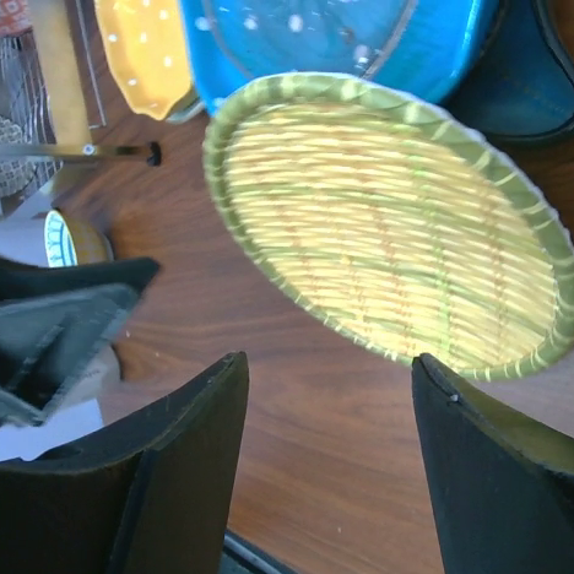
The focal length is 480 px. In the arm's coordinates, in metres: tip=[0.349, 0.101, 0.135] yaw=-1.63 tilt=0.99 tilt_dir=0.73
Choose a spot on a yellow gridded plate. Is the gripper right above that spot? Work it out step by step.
Yellow gridded plate: pixel (375, 207)
Going straight down, the gripper lands at: (486, 307)
Gap right in the picture ≈ -0.039 m
Gap up in the picture ≈ 0.042 m
Picture right, in the arm's axes = (cos(yaw), sin(yaw)) = (cos(-1.63), sin(-1.63)) = (-0.059, -0.998)
Picture up, in the arm's axes = (-sin(yaw), cos(yaw)) = (0.998, -0.059)
Move = gap right × picture right + gap up × picture up = -0.039 × (-0.059, -0.998) + 0.042 × (0.998, -0.059) = (0.044, 0.036) m
New position = tip + move = (0.349, 0.101) + (0.044, 0.036) = (0.393, 0.137) m
Length of the move = √(0.044² + 0.036²) = 0.057 m
Lined up (within 0.02 m)? 0.057 ≥ 0.02, so no
